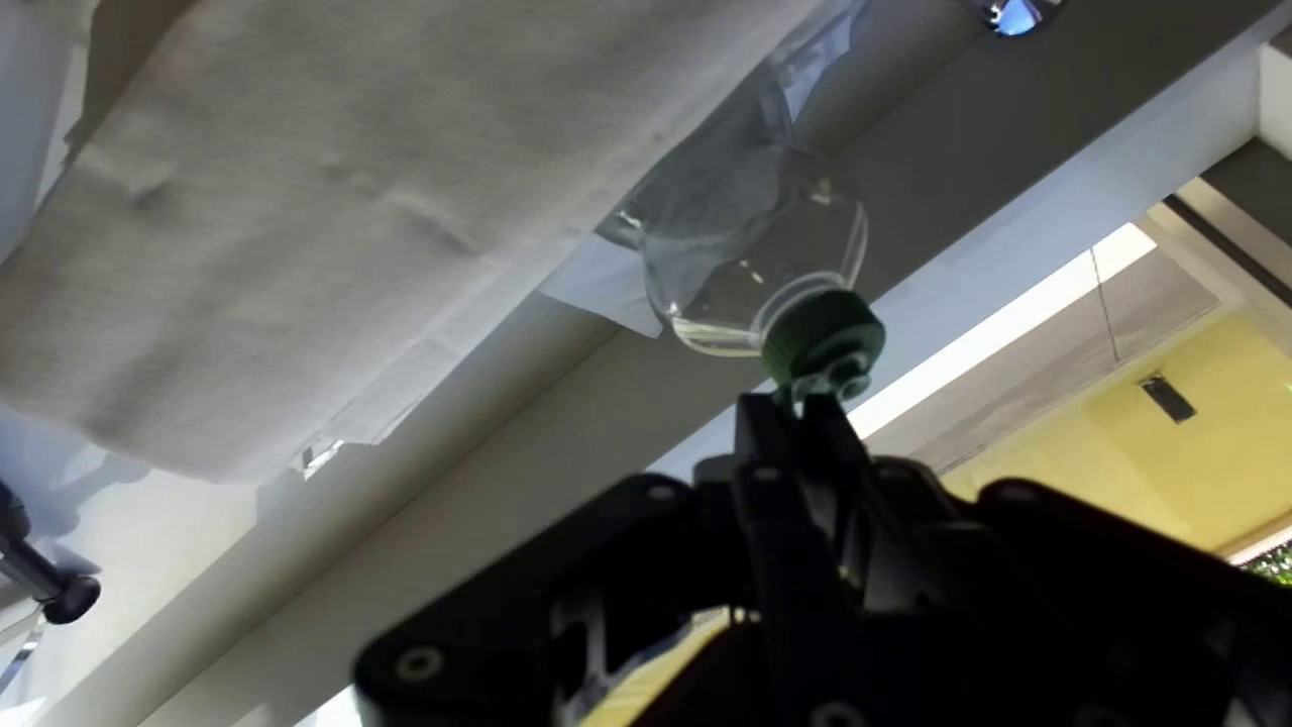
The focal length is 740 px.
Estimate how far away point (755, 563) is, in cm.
9.6
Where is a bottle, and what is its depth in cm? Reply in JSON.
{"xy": [742, 223], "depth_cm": 20.4}
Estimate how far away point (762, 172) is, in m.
0.207
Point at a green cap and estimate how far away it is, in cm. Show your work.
Location: (823, 344)
Opposite edges: (780, 385), (872, 314)
Size in pixels = √((872 − 780)² + (385 − 314)²) = 116 px
True size ≈ 2.8 cm
Distance from the camera = focal length × true size ÷ size in pixels = 740 × 2.8 ÷ 116 = 17.9 cm
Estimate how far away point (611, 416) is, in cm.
49.0
